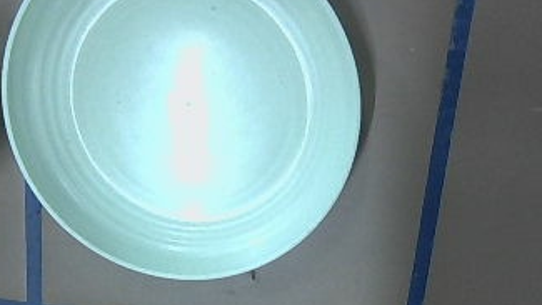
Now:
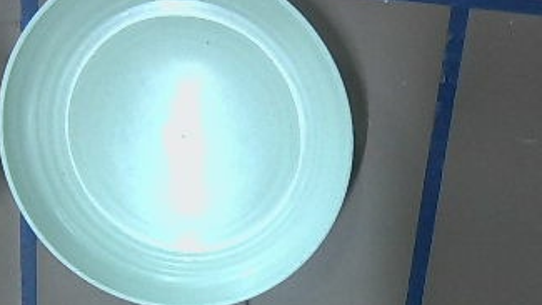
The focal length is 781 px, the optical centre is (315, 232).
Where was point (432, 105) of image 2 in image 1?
[441, 73]
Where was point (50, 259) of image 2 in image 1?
[55, 228]
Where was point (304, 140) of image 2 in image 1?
[311, 108]
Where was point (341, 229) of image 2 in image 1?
[347, 198]
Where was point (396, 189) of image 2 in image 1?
[403, 158]
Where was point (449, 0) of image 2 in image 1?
out of view
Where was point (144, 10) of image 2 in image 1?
out of view
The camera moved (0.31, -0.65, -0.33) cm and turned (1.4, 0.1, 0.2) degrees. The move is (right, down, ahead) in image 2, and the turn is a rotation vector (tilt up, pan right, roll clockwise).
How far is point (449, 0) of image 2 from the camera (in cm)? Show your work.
Match in image 1: out of view, so can't triangulate
Depth by eye ≈ 42.2 cm
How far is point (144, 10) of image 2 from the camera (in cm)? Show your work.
Match in image 1: out of view, so can't triangulate
Depth by eye ≈ 42.4 cm
